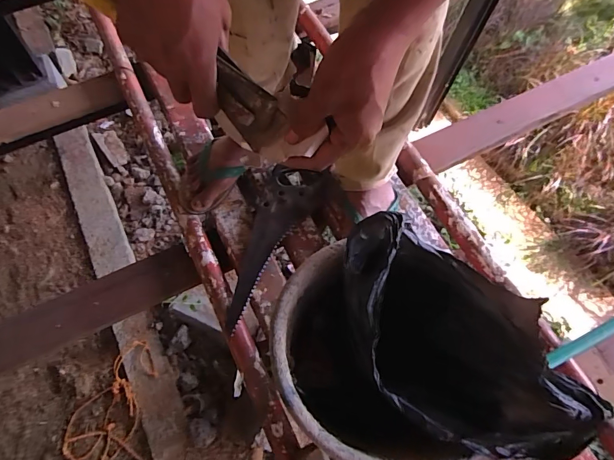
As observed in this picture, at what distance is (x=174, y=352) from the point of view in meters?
1.523

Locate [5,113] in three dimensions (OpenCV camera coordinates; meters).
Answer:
(-0.679, -0.263, 0.825)

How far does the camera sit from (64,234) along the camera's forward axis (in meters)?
1.735

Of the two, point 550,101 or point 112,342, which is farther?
point 112,342

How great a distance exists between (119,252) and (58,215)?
0.399 meters

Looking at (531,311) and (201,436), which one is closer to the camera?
(531,311)

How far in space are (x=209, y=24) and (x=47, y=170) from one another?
2.021m

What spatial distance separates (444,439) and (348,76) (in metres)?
0.379

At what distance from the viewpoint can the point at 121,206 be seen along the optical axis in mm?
1875

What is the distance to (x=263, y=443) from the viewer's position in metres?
1.309

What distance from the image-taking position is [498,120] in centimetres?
93.0

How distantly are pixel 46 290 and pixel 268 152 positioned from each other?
1.726 meters

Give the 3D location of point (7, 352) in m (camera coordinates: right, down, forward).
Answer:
(-0.516, 0.212, 0.636)

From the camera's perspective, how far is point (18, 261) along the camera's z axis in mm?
1668

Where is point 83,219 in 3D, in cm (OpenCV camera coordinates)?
(-102.7, -4.7, 171.9)

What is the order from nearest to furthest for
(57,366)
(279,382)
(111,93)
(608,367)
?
1. (279,382)
2. (608,367)
3. (111,93)
4. (57,366)

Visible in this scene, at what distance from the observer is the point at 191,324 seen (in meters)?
1.538

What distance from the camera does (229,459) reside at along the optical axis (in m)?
1.439

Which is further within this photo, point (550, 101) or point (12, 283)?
point (12, 283)

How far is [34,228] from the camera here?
68.16 inches

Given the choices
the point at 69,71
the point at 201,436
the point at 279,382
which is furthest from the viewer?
the point at 69,71

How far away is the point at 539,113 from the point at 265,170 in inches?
26.42

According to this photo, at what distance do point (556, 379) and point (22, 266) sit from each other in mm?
1961
